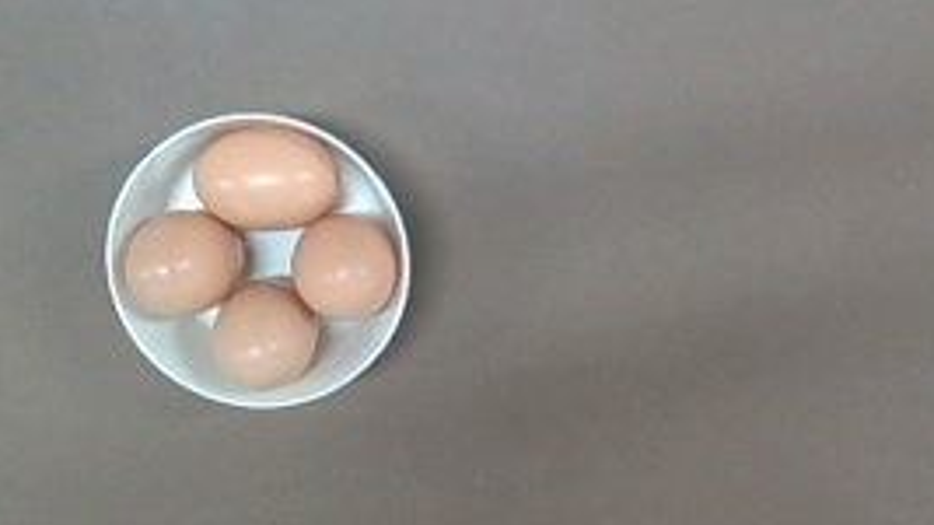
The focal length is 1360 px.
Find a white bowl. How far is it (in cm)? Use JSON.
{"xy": [159, 183], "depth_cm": 54.8}
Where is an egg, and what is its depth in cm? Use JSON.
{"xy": [260, 176], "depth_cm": 53.1}
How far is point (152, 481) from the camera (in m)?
0.60
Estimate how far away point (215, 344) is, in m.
0.54
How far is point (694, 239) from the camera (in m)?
0.59
